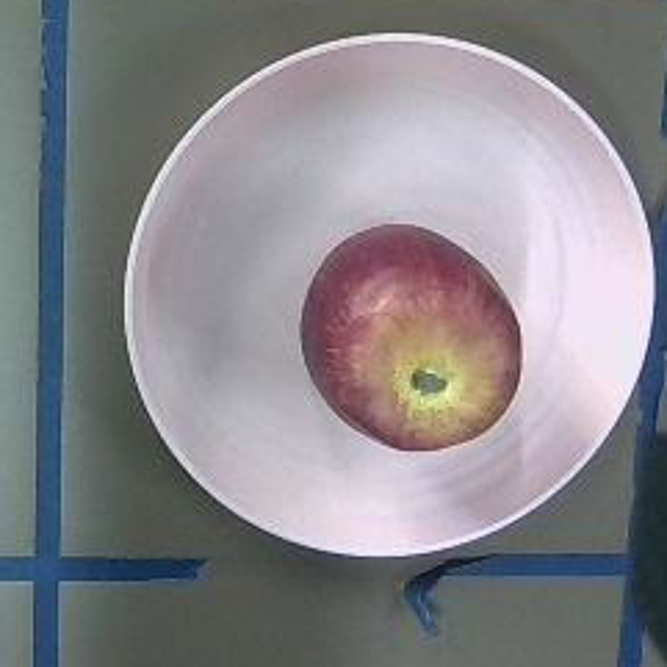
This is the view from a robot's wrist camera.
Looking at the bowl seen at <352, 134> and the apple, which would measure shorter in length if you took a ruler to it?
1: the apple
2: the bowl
1
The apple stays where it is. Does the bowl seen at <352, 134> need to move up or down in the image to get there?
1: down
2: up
1
